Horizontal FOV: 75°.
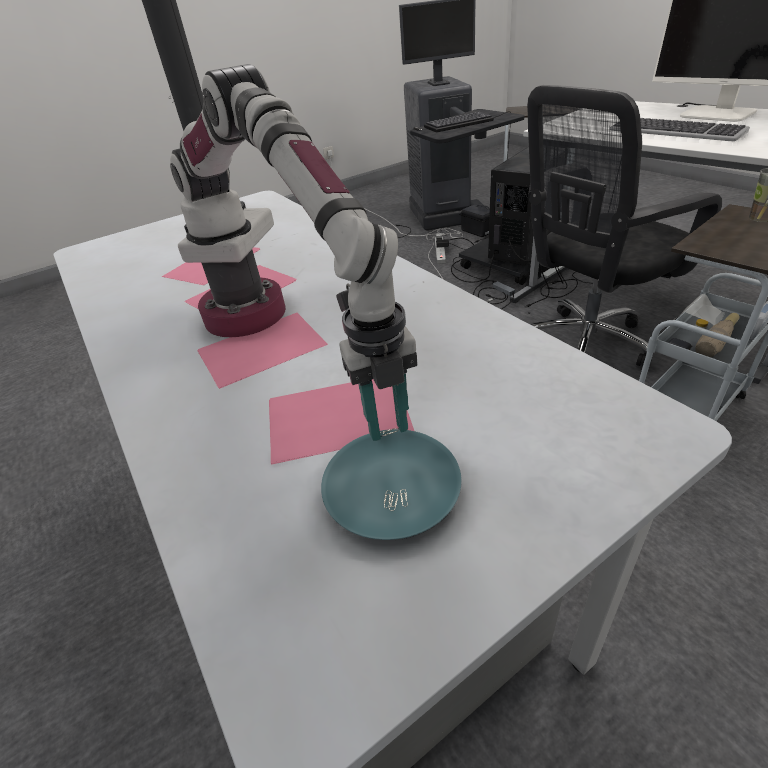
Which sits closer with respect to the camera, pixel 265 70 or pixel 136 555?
pixel 136 555

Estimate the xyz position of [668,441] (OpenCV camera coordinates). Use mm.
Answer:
(380, 77, 661)

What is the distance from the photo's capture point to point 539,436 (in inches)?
27.19

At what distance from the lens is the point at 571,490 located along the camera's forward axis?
0.61 meters

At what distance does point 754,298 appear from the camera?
226.2 cm

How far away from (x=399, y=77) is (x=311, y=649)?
4293 millimetres

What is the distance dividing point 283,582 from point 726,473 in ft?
5.00

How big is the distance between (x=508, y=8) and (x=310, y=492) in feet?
16.02

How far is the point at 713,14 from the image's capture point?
71.23 inches

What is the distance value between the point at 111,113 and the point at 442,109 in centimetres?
196.9

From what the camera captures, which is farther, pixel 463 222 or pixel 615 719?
pixel 463 222

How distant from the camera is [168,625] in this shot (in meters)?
1.32

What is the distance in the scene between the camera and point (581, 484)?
2.034ft

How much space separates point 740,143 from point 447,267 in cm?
143.2

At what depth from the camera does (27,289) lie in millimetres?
3132

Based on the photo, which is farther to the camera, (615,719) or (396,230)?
(396,230)

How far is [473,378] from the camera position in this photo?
805 mm

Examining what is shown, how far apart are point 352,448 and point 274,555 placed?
17.4cm

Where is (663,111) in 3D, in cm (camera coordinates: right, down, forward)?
(117.6, -114.6, 208.0)

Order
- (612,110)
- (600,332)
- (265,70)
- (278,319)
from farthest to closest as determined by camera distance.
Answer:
(265,70)
(600,332)
(612,110)
(278,319)

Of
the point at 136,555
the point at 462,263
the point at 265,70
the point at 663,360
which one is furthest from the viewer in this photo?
the point at 265,70

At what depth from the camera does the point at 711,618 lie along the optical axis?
120.2 cm

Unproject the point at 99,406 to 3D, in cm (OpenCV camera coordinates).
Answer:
(-121.2, 9.6, 210.7)
